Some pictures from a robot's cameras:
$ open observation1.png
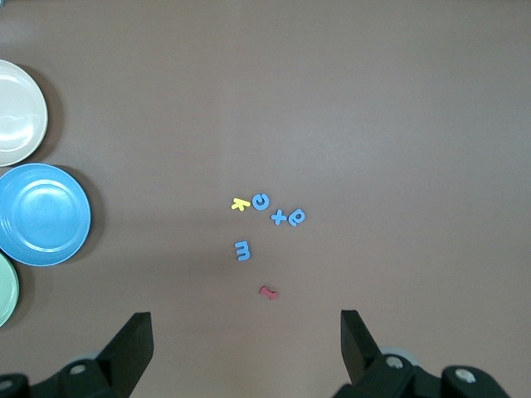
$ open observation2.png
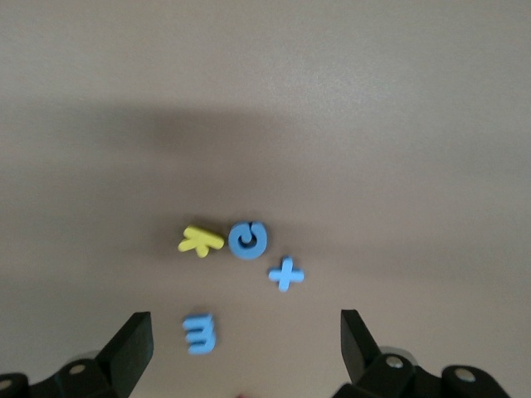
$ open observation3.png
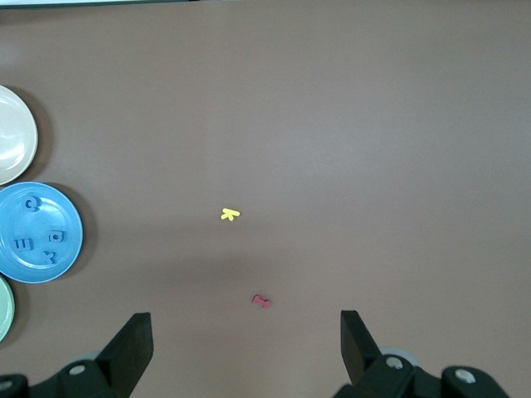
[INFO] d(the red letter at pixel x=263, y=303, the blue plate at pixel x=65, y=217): 0.428 metres
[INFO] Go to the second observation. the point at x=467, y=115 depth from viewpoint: 0.244 metres
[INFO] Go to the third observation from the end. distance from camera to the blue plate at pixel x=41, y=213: 0.629 metres
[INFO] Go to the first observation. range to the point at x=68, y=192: 0.623 metres
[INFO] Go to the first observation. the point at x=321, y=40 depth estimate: 0.600 metres
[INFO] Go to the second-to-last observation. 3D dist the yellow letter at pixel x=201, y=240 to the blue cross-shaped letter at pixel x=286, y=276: 0.078 metres
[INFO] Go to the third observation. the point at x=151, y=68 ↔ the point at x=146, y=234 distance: 0.326 metres
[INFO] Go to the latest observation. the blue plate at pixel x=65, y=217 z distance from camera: 0.633 metres
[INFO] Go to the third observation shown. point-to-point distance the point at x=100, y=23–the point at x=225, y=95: 0.280 metres
